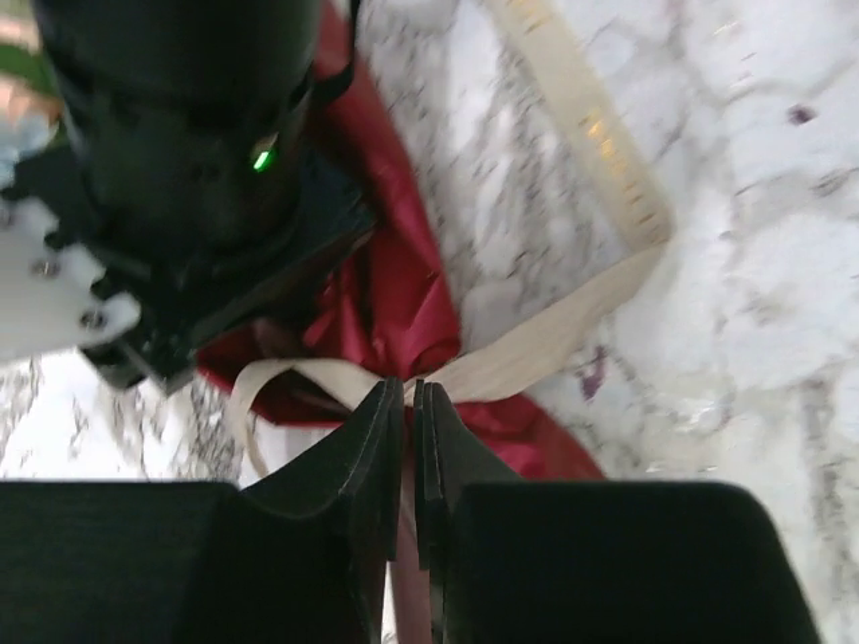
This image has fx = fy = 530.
### How far must the arm move sideways so the gripper is aligned with the beige ribbon at <497, 372>?
34 mm right or so.

### What's the range from the camera to the beige ribbon at <497, 372>?
About 228 mm.

### Does the end effector need a leftward or rightward shift to align with the red wrap at <385, 318>?
left

